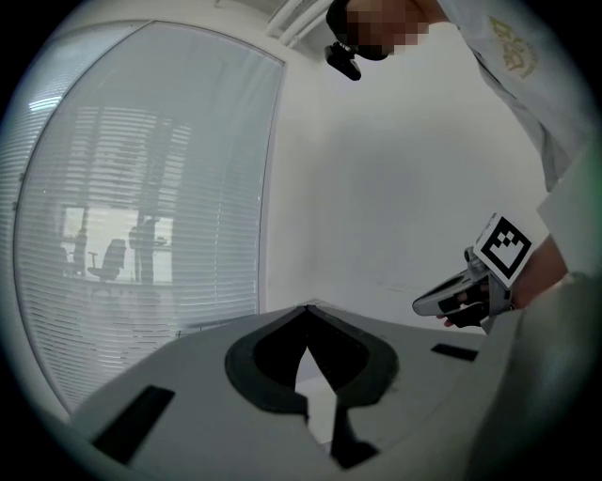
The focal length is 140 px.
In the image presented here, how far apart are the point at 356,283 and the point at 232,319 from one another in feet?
1.599

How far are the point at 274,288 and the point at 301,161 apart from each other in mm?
615

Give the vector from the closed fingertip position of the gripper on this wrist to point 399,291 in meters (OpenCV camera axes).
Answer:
(0.311, 0.119, 0.289)

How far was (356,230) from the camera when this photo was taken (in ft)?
1.784

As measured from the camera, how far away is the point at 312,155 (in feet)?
2.336

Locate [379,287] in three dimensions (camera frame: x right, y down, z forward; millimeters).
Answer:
(274, 173, 454)

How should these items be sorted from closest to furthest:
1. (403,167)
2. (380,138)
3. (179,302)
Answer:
(179,302) < (403,167) < (380,138)

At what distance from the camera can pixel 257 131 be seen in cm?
51.8

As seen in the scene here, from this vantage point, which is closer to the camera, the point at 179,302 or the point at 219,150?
the point at 179,302

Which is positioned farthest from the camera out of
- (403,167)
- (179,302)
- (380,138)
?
(380,138)

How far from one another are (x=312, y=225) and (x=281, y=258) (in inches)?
9.09

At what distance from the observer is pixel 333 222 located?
0.637 meters

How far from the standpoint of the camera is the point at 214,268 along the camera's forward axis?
42.8 cm

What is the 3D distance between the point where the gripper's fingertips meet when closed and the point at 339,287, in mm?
523

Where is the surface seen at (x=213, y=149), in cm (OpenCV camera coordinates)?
(-32.3, -32.6, 41.3)

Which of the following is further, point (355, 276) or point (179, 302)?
point (355, 276)

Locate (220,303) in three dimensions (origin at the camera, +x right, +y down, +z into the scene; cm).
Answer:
(-28.6, 22.6, 43.2)

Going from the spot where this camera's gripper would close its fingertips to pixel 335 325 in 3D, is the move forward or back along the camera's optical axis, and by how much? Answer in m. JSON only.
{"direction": "back", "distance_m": 0.037}

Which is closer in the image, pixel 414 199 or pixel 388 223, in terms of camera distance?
pixel 414 199

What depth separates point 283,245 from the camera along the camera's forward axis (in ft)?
1.906

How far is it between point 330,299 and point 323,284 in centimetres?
7.9

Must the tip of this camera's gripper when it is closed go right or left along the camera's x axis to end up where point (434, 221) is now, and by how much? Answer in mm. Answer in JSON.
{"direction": "right", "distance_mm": 387}

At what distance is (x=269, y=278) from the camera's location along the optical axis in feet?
1.753

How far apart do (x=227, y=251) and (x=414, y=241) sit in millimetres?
618

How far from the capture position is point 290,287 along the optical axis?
0.592 m

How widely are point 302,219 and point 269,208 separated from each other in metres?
0.169

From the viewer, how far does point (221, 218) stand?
1.460 ft
